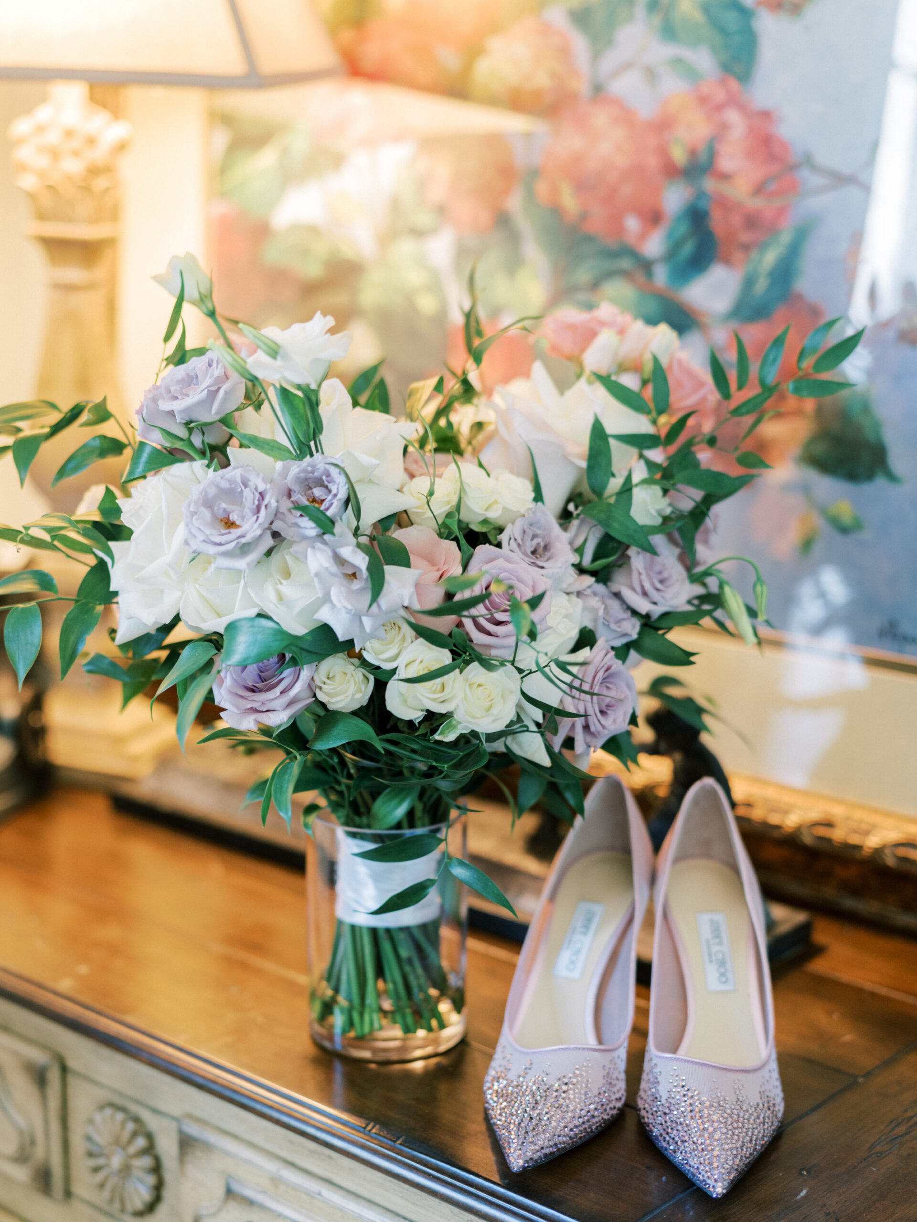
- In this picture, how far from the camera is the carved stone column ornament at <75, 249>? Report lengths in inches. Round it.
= 57
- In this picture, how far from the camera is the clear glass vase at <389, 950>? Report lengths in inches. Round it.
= 42
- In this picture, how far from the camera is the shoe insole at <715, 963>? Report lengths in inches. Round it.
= 43
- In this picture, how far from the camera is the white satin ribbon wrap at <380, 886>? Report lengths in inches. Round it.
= 42
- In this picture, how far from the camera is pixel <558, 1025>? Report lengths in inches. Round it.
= 43
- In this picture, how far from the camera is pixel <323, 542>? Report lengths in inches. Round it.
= 36
